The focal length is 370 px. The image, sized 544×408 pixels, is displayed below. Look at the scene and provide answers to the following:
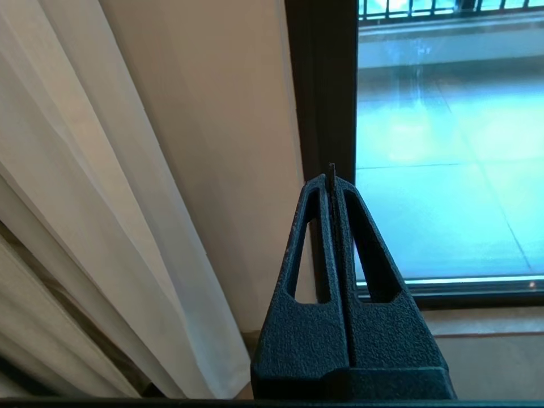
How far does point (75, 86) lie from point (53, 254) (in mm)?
244

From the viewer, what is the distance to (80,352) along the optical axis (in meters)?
0.65

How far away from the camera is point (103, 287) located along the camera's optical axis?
20.98 inches

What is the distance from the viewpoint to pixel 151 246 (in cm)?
52.5

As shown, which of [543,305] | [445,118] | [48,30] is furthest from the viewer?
[543,305]

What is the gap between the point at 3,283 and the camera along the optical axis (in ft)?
1.72

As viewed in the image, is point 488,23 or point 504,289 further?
point 504,289

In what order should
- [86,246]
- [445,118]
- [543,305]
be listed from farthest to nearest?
[543,305] → [445,118] → [86,246]

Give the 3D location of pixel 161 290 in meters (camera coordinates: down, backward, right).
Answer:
(0.134, -0.582, -0.169)

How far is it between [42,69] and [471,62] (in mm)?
614

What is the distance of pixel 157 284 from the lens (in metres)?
0.57

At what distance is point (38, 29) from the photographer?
34.3 cm

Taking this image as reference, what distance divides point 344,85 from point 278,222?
27.3 centimetres

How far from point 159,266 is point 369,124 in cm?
45.8

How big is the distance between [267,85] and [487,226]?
710 mm

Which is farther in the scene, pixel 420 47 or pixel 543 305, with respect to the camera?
pixel 543 305

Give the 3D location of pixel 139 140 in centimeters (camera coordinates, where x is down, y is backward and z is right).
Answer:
(-7.7, -46.4, -16.1)

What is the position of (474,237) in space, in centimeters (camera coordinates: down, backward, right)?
(8.7, -92.7, 53.0)

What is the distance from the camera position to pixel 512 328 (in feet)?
3.24

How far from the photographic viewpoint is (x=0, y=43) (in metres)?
0.35

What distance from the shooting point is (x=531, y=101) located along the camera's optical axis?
0.64 m

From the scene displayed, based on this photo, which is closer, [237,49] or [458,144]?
[237,49]

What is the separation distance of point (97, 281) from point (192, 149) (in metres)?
0.23
